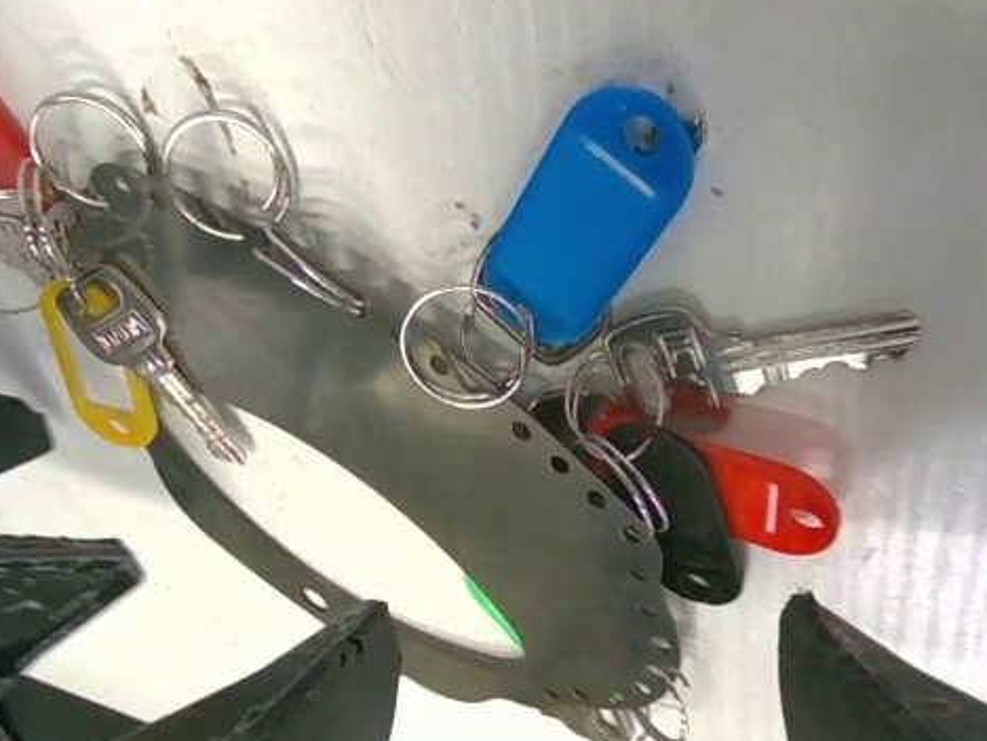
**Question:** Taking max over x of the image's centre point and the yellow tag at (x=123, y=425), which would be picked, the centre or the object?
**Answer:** The centre

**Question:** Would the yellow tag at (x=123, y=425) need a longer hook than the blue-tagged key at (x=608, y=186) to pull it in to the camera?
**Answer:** Yes

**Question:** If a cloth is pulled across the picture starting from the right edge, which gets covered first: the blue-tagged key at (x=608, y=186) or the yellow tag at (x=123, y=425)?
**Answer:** The blue-tagged key

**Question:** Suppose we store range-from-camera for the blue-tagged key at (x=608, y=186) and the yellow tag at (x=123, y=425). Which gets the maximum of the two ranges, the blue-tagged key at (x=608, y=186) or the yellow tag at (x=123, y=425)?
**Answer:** The yellow tag

